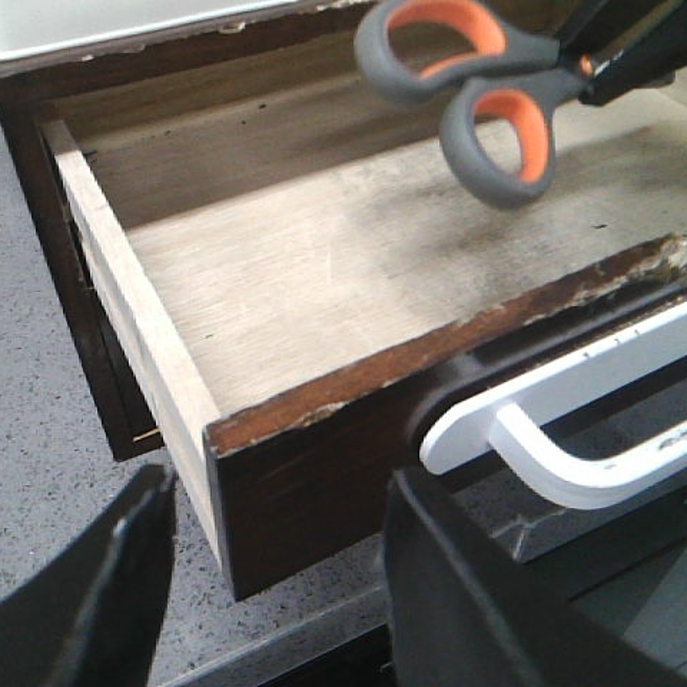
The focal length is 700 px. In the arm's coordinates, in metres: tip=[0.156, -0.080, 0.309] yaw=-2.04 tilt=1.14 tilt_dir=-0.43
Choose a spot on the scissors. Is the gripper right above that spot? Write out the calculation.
Scissors: at (517, 75)
Where the gripper would land: below the picture
Gap right in the picture ≈ 0.081 m
Gap up in the picture ≈ 0.174 m
Picture right, in the arm's axes = (cos(yaw), sin(yaw)) = (cos(-2.04), sin(-2.04)) = (-0.452, -0.892)
Picture up, in the arm's axes = (-sin(yaw), cos(yaw)) = (0.892, -0.452)
Move = gap right × picture right + gap up × picture up = 0.081 × (-0.452, -0.892) + 0.174 × (0.892, -0.452) = (0.119, -0.151) m
New position = tip + move = (0.156, -0.080) + (0.119, -0.151) = (0.275, -0.231) m
Distance to move = √(0.119² + (-0.151)²) = 0.192 m
Lined up (within 0.02 m)? 0.192 ≥ 0.02, so no
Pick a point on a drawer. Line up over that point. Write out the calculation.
Drawer: at (295, 264)
Where the gripper would land: below the picture
Gap right in the picture ≈ 0.002 m
Gap up in the picture ≈ 0.170 m
Picture right, in the arm's axes = (cos(yaw), sin(yaw)) = (cos(-2.04), sin(-2.04)) = (-0.452, -0.892)
Picture up, in the arm's axes = (-sin(yaw), cos(yaw)) = (0.892, -0.452)
Move = gap right × picture right + gap up × picture up = 0.002 × (-0.452, -0.892) + 0.170 × (0.892, -0.452) = (0.151, -0.079) m
New position = tip + move = (0.156, -0.080) + (0.151, -0.079) = (0.307, -0.159) m
Distance to move = √(0.151² + (-0.079)²) = 0.170 m
Lined up already (within 0.02 m)? 0.170 ≥ 0.02, so no
